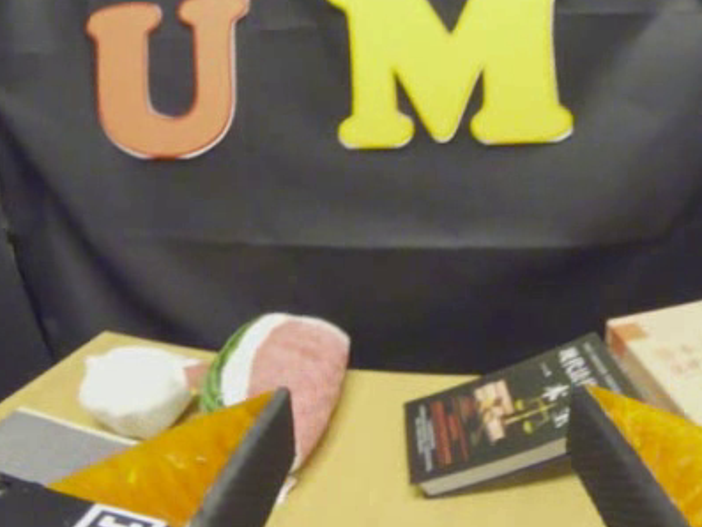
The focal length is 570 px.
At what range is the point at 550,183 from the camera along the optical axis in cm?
79.8

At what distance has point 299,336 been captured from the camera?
0.740 meters

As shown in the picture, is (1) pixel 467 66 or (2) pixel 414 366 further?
(2) pixel 414 366

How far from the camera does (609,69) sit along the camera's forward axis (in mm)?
719

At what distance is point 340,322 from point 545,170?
17.33 inches

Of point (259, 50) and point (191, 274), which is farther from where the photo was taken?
point (191, 274)

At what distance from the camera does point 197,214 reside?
3.182ft

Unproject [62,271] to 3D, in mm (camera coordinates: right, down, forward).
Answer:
(-618, 53, 1115)

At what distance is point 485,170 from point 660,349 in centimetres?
40.6

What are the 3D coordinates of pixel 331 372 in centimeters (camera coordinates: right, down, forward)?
(-2.9, 16.4, 73.6)

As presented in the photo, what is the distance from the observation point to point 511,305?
881 millimetres

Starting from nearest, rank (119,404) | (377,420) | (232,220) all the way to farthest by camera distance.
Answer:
(119,404) < (377,420) < (232,220)

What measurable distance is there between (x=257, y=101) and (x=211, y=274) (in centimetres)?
35.6

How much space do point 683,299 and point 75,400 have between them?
0.961 metres

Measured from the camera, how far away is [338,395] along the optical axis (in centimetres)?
73.8

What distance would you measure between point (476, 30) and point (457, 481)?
2.261ft

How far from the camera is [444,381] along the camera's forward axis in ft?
2.631

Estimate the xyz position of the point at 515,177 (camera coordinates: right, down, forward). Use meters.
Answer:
(0.242, -0.142, 0.810)

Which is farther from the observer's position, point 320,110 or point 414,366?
point 414,366

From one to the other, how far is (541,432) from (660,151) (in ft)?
1.654

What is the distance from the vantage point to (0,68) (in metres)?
0.967

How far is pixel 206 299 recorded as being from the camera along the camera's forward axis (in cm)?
102.0

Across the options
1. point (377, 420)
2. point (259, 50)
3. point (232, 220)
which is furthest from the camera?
point (232, 220)
